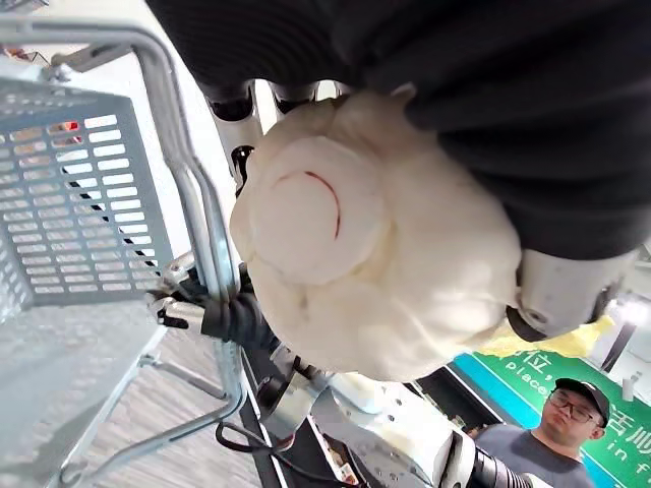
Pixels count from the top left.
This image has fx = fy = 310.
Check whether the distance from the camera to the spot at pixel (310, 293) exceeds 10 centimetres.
No.

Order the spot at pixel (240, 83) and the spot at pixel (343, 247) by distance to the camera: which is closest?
spot at pixel (343, 247)

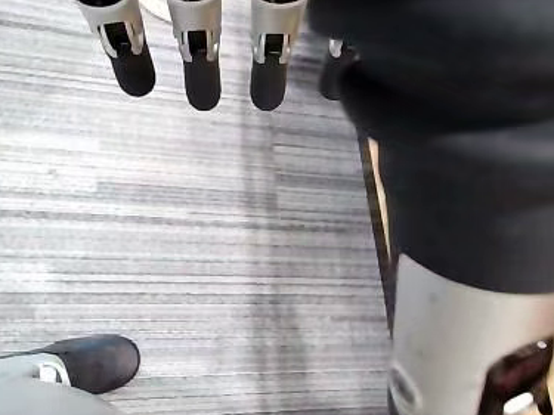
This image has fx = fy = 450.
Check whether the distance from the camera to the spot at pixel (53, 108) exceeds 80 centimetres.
No.

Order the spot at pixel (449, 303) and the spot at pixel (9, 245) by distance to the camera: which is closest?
spot at pixel (449, 303)

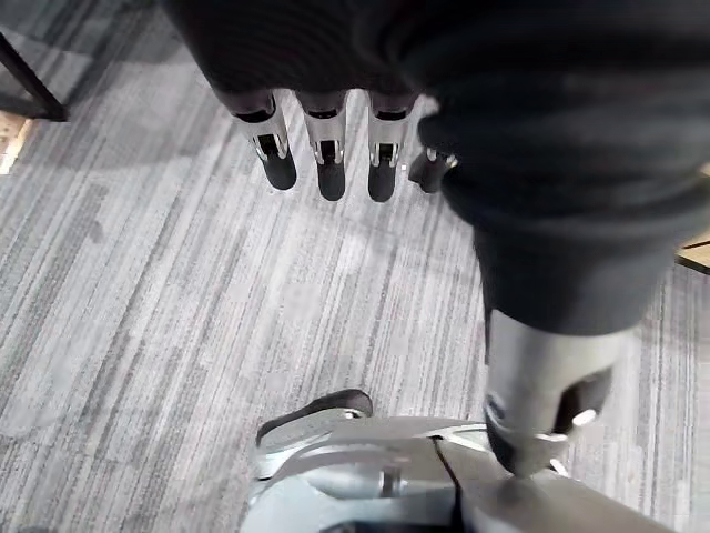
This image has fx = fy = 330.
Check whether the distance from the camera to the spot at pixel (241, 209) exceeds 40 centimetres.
Yes.

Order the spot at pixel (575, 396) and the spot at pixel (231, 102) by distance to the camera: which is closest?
spot at pixel (575, 396)

